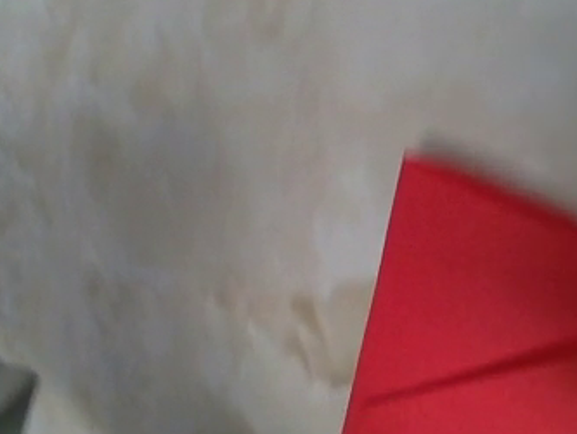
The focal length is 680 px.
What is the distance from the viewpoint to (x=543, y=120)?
0.367 ft

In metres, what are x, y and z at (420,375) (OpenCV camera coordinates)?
(0.027, 0.032, 0.137)

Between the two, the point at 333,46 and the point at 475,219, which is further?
the point at 333,46

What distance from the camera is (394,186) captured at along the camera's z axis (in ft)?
0.462

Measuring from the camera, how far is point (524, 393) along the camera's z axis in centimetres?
11.7

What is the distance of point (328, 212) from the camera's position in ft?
0.519

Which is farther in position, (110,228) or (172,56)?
(110,228)

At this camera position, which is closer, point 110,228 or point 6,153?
point 110,228

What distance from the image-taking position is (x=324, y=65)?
15.5 centimetres

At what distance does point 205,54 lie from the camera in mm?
195

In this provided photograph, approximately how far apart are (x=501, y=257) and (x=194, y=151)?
110 millimetres

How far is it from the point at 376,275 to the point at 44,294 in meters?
0.221

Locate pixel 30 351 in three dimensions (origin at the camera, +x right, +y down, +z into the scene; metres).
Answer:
(-0.127, 0.066, 0.346)

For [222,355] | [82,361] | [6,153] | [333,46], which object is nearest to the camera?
[333,46]

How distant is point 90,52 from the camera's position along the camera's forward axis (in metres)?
0.260

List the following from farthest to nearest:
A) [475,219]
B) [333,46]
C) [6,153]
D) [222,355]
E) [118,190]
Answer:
[6,153] → [118,190] → [222,355] → [333,46] → [475,219]

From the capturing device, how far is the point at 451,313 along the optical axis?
0.423 ft

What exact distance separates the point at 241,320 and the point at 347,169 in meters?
0.061

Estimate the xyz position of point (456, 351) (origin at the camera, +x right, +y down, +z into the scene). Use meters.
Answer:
(0.032, 0.026, 0.129)

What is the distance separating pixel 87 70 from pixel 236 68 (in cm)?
10.2

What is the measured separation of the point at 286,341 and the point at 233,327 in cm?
2.5

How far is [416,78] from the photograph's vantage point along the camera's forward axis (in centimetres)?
13.3

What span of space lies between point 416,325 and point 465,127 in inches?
1.60
